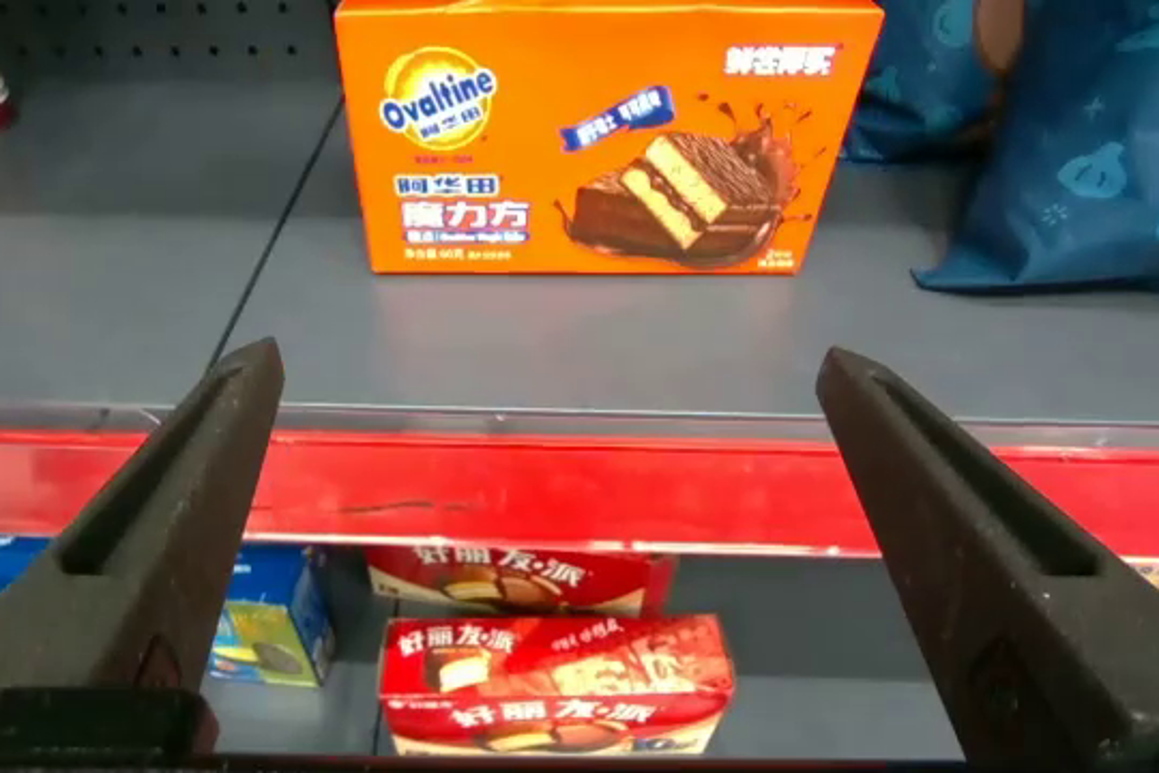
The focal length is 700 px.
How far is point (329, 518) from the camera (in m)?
0.25
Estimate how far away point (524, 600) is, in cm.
54.3
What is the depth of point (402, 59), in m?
0.25
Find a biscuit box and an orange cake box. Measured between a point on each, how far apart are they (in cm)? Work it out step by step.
Biscuit box: pixel (501, 686), depth ≈ 49.1 cm
Orange cake box: pixel (597, 136), depth ≈ 26.5 cm
Difference across the image ≈ 30.8 cm
Depth difference = 49.1 - 26.5 = 22.6 cm
Total distance = √(difference across the image² + depth difference²) = √(30.8² + 22.6²) = 38.2 cm
